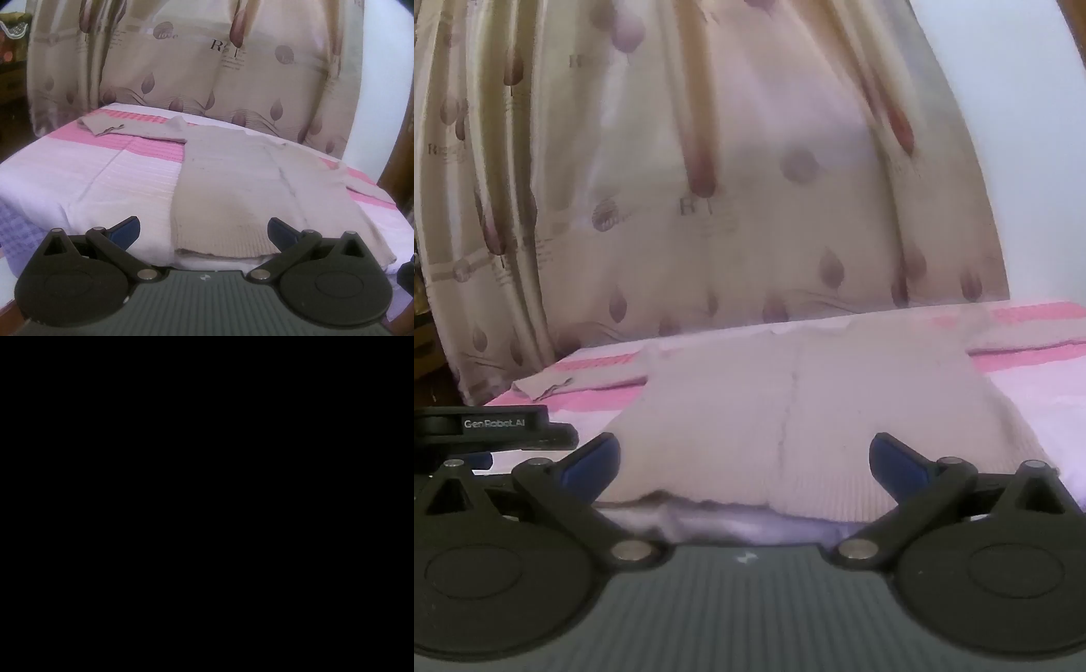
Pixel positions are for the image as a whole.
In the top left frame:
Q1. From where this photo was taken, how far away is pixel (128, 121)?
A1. around 49.2 centimeters

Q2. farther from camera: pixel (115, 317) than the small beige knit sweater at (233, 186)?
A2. no

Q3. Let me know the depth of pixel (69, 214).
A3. around 18.3 centimeters

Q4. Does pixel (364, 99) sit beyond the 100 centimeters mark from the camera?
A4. no

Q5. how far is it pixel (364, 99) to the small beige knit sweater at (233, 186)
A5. around 80.0 centimeters

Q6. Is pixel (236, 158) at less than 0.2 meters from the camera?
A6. no

